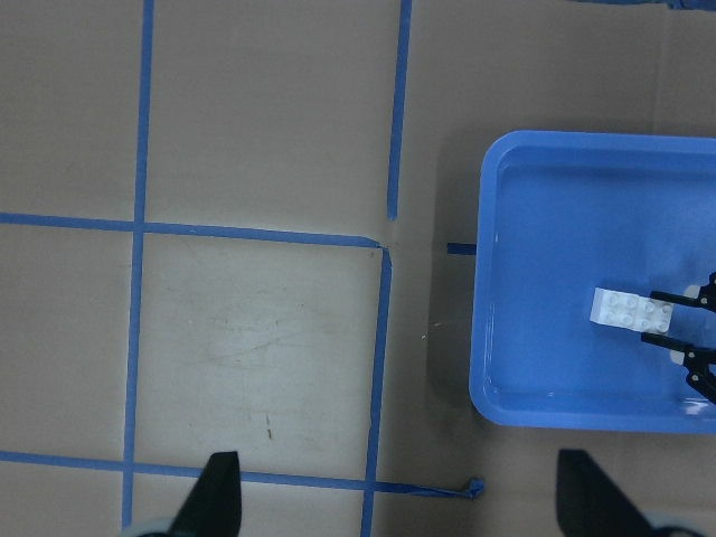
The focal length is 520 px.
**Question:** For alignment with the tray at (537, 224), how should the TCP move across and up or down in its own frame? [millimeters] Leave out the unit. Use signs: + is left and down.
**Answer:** [-154, -66]

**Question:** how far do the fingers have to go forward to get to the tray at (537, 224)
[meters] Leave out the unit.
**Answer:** 0.335

